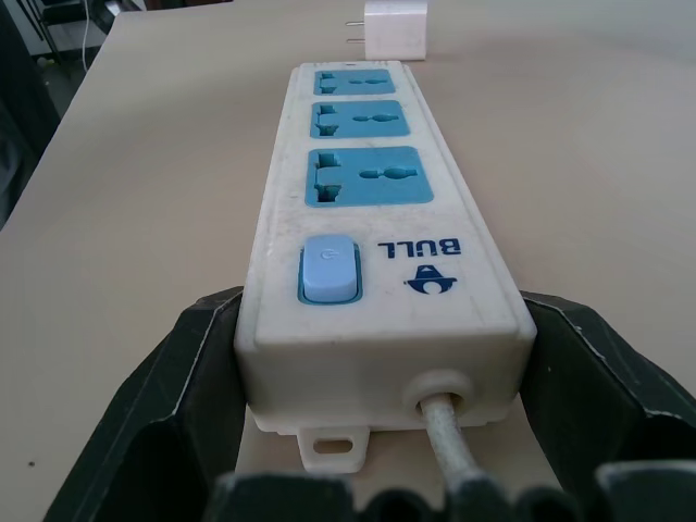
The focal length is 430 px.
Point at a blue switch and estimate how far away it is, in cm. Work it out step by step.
Pixel: (327, 272)
Edges: (300, 269), (360, 269)
Apparent size = 360 - 300 = 60 px
Actual size ≈ 1.2 cm
Distance = focal length × actual size / apparent size = 430 × 1.2 / 60 = 8.6 cm
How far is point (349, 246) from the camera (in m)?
0.09
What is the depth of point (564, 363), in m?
0.07
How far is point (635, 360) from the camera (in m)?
0.06
